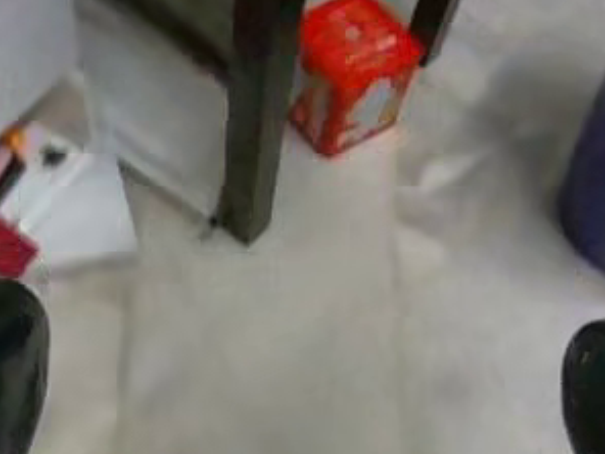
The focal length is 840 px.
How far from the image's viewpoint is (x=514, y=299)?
917mm

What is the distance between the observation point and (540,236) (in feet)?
3.159

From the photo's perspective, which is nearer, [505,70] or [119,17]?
[119,17]

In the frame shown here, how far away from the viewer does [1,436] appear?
0.082 m

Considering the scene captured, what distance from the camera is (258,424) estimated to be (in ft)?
2.651

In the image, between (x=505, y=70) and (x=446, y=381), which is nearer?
(x=446, y=381)

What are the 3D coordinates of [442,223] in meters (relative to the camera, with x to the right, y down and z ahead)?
(0.156, -0.002, 0.950)

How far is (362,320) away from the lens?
877 mm

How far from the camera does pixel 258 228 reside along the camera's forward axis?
0.890 meters

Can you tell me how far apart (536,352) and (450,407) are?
118 millimetres

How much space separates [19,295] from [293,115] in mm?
893

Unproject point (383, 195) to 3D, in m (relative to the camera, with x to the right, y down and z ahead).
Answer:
(0.090, -0.035, 0.956)

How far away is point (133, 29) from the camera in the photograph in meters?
0.795

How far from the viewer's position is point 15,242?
80.6 centimetres

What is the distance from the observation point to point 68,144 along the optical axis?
878mm

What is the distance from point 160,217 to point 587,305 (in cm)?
47.9

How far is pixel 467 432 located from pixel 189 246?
34.7cm

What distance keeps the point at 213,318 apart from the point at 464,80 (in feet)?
1.476

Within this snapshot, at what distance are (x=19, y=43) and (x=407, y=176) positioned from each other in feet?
1.524

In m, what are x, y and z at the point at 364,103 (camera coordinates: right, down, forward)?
(0.066, -0.132, 0.915)
